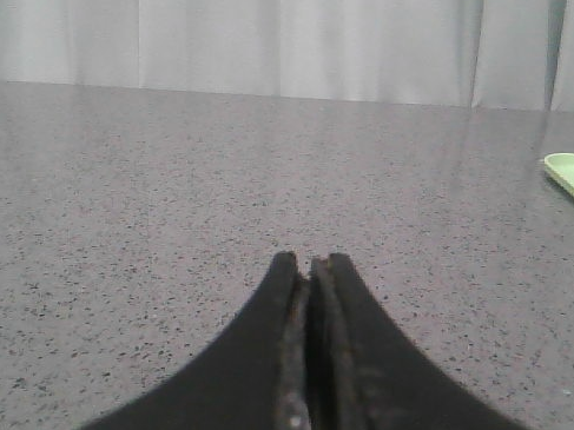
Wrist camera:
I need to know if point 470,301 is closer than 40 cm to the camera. Yes.
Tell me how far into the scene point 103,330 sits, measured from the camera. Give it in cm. Roughly 28.4 cm.
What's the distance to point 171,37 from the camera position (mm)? Roughly 737 mm.
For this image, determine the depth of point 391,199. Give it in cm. Roughly 44.5 cm.
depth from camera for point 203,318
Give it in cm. Roughly 29.4 cm.
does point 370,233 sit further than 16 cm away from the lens Yes.
